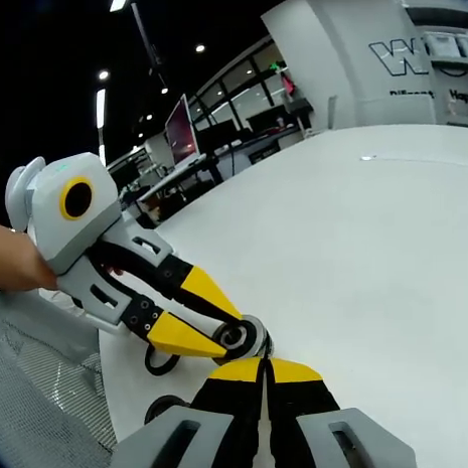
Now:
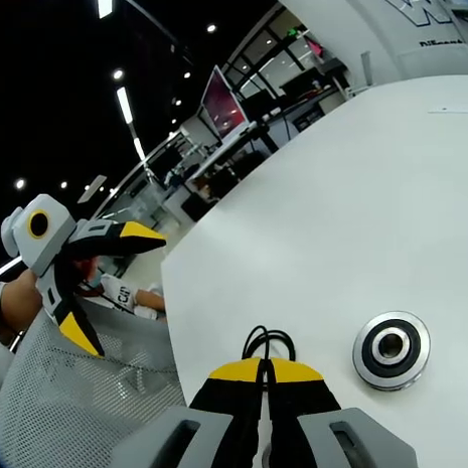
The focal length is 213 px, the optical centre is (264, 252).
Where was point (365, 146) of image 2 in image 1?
[289, 187]
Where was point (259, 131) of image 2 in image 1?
[207, 163]
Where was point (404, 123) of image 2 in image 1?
[331, 168]
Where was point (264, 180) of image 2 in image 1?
[200, 210]
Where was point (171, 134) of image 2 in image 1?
[135, 148]
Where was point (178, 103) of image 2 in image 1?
[149, 117]
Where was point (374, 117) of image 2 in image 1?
[311, 161]
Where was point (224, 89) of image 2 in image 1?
[186, 118]
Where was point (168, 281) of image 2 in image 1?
hidden
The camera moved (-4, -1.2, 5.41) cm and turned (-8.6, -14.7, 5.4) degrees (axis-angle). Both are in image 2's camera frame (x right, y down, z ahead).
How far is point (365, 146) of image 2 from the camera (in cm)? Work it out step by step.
Same point in image 1: (289, 187)
Lens distortion: too large to triangulate
Depth by eye ≈ 29.5 cm
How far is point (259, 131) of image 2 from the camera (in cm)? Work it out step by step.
Same point in image 1: (207, 163)
Lens distortion: too large to triangulate
Depth by eye ≈ 62.1 cm
